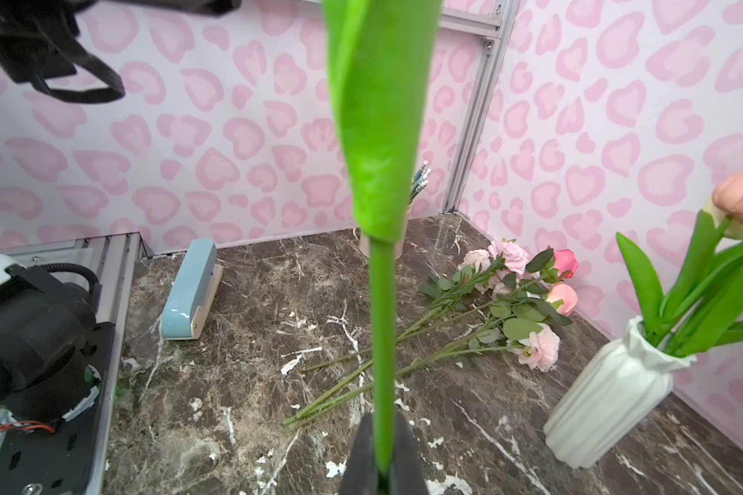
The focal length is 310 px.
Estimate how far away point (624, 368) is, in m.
0.291
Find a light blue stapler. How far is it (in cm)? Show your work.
Pixel: (189, 287)
Opposite edges: (175, 339), (211, 241)
Size in pixels = sqrt((211 - 175)^2 + (339 - 241)^2) = 104 px
Actual size ≈ 14.5 cm
Depth = focal length * actual size / size in pixels = 310 * 14.5 / 104 = 43.2 cm
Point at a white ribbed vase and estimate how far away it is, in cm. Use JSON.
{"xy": [614, 398], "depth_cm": 30.2}
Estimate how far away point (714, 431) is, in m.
0.430
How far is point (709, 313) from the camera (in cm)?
24.5
